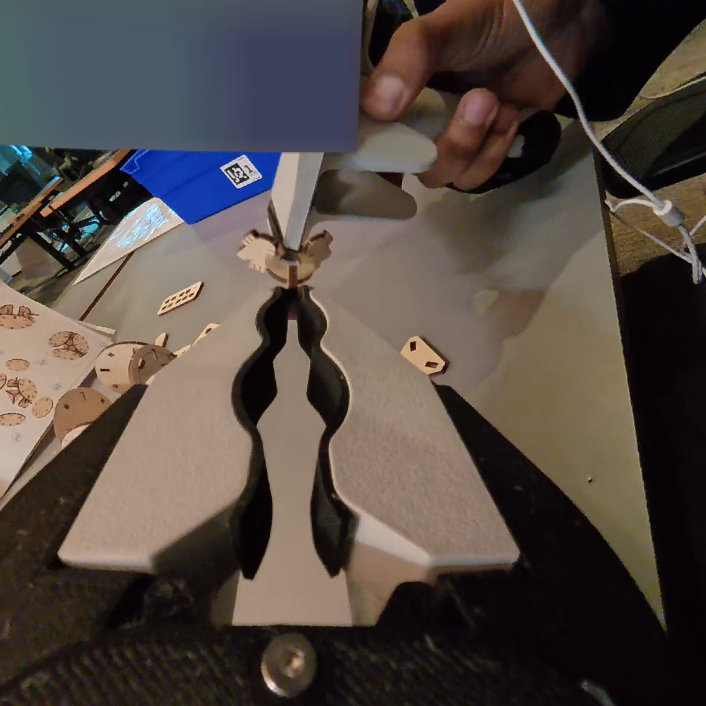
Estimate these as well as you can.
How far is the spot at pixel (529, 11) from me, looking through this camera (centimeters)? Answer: 21.9
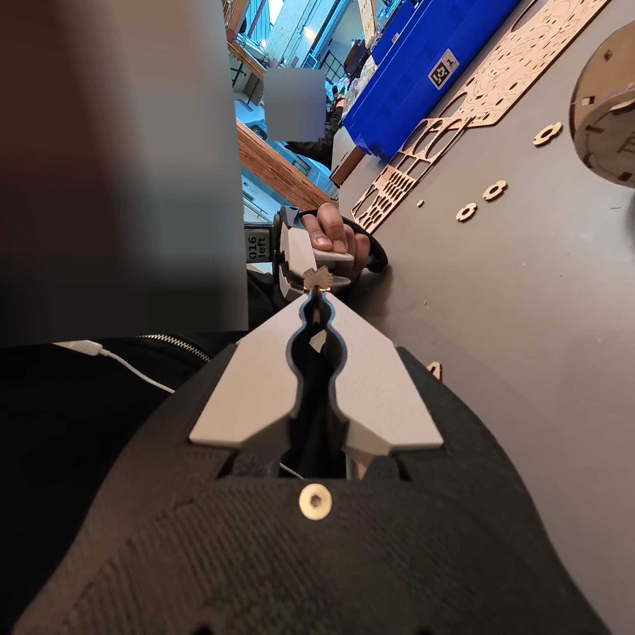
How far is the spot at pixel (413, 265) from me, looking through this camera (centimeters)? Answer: 26.1
